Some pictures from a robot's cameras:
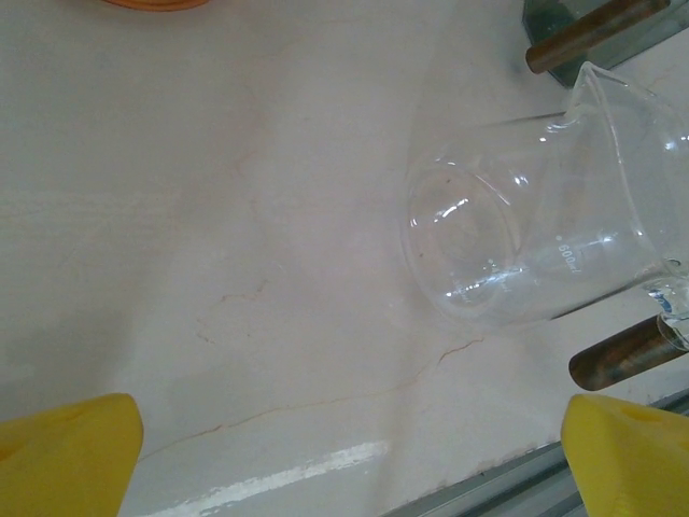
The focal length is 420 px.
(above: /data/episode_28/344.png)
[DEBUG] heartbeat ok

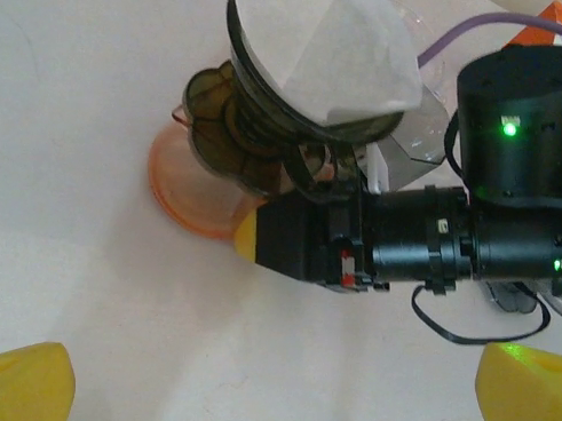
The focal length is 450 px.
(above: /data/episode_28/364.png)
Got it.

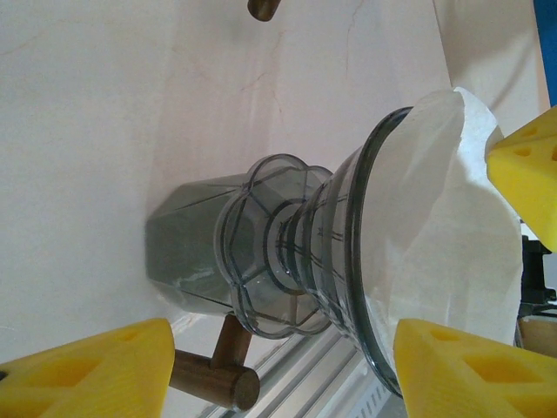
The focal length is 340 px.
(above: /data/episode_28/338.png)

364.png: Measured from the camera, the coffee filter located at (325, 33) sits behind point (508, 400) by 11.6 centimetres.
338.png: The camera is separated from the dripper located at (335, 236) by 10.5 centimetres.
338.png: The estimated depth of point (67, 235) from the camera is 19.5 centimetres.
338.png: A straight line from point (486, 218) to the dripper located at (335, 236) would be 6.5 centimetres long.
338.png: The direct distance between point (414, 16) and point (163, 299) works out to 55.7 centimetres.
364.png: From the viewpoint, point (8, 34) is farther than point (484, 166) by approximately 9.3 centimetres.
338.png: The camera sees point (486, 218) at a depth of 12.7 centimetres.
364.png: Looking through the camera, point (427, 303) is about 42.4 centimetres away.
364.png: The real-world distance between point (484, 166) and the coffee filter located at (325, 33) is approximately 9.8 centimetres.
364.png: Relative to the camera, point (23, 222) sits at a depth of 27.6 centimetres.
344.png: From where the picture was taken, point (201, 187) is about 17.6 centimetres away.
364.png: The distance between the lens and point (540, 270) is 23.7 centimetres.
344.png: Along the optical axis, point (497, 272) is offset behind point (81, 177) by 10.8 centimetres.
